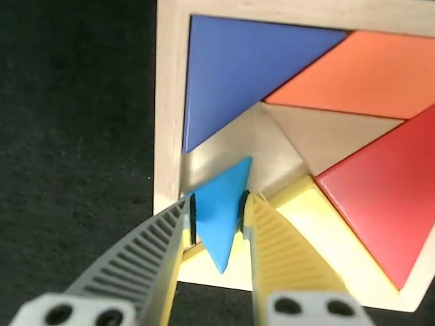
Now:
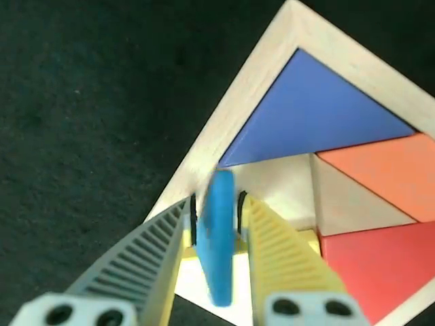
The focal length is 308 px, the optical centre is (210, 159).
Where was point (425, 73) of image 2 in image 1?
out of view
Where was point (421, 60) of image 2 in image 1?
out of view
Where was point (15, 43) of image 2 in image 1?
out of view
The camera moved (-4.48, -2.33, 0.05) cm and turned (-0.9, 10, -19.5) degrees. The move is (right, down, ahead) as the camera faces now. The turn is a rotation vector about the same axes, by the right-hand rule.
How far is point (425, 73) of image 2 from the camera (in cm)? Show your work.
Match in image 1: out of view, so can't triangulate
Depth ≈ 10.9 cm
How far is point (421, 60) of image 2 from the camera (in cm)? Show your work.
Match in image 1: out of view, so can't triangulate
Depth ≈ 10.8 cm
